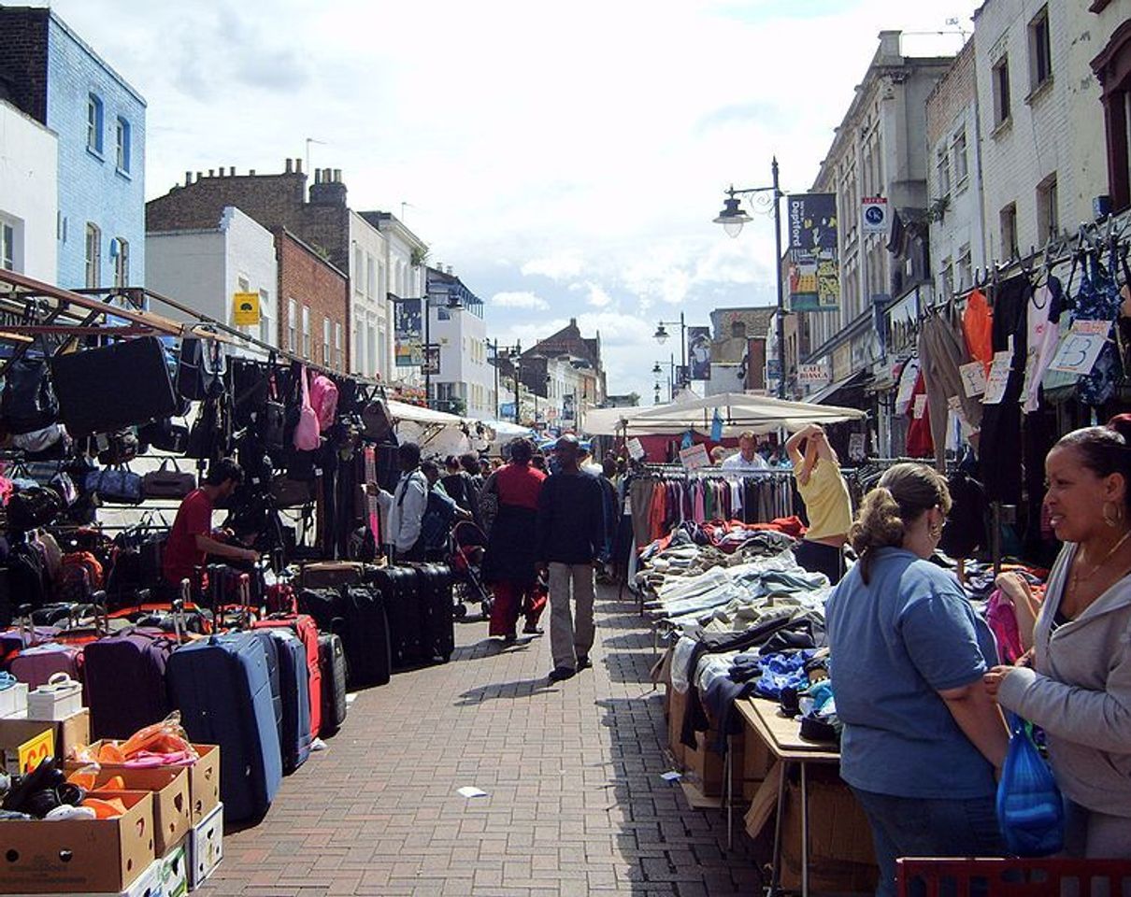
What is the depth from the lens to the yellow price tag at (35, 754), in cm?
530.5
